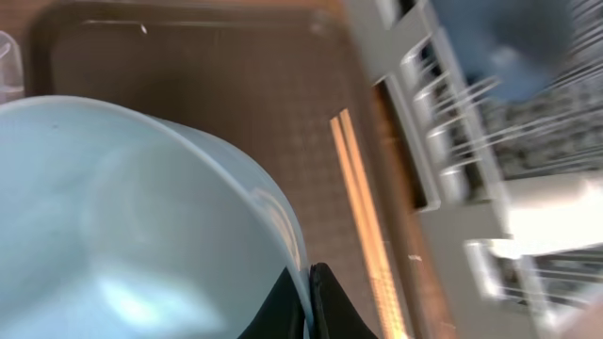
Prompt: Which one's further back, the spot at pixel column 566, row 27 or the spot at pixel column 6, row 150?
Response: the spot at pixel column 566, row 27

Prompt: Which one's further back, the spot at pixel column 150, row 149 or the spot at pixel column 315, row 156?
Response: the spot at pixel column 315, row 156

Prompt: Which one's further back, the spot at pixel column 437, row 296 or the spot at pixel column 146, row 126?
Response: the spot at pixel column 437, row 296

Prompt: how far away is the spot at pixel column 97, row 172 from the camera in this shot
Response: 4.5 inches

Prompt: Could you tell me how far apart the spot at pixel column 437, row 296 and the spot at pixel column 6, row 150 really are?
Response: 14.0 inches

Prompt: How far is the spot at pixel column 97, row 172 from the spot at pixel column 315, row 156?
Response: 8.5 inches

